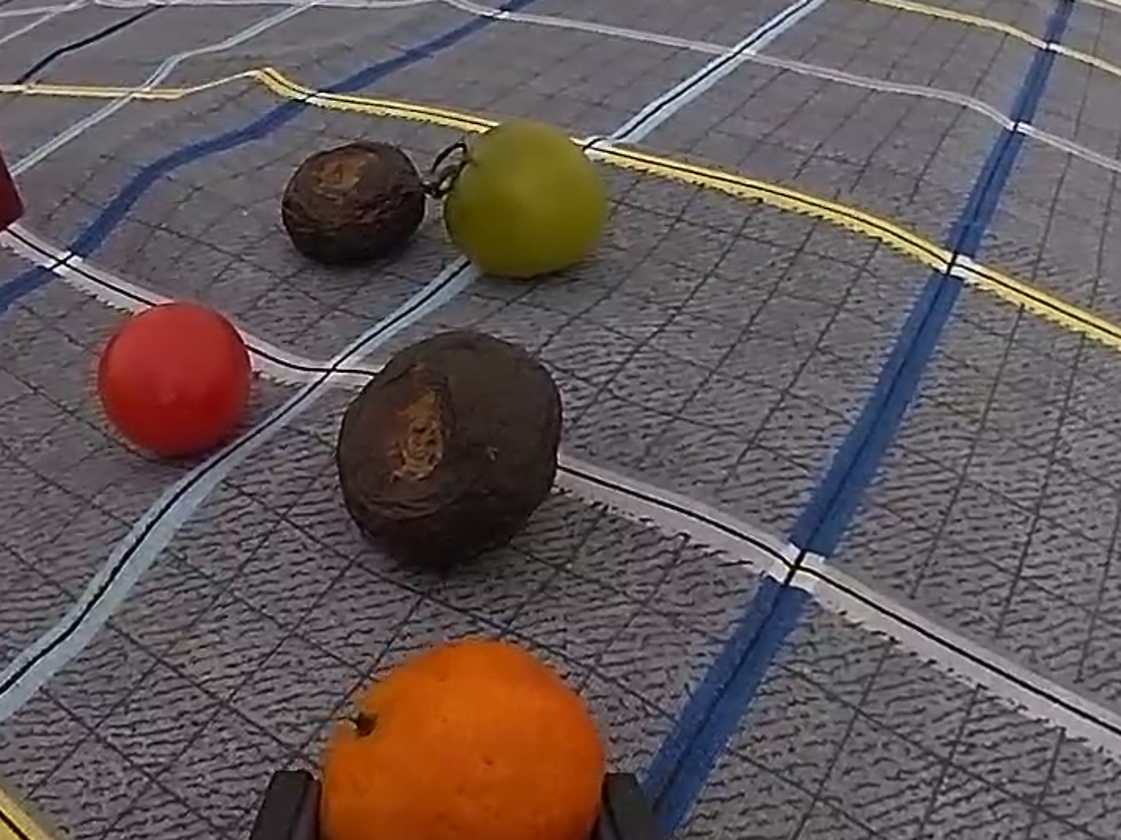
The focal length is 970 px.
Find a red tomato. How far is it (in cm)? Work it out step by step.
Location: (175, 378)
Edge pixels: (175, 302), (175, 461)
Span in the image = 461 − 302 = 159 px
Actual span ≈ 3.1 cm
Distance = focal length × actual span / span in the image = 970 × 3.1 / 159 = 18.9 cm
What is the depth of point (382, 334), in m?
0.21
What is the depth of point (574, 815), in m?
0.10
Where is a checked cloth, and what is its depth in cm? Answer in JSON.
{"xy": [1013, 512], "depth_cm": 15.5}
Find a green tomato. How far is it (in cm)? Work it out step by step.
Location: (525, 200)
Edge pixels: (460, 173), (602, 238)
Span in the image = √((602 − 460)² + (238 − 173)²) = 156 px
Actual span ≈ 3.4 cm
Distance = focal length × actual span / span in the image = 970 × 3.4 / 156 = 21.1 cm
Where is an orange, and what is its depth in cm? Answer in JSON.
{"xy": [463, 787], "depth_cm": 10.0}
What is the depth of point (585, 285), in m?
0.21
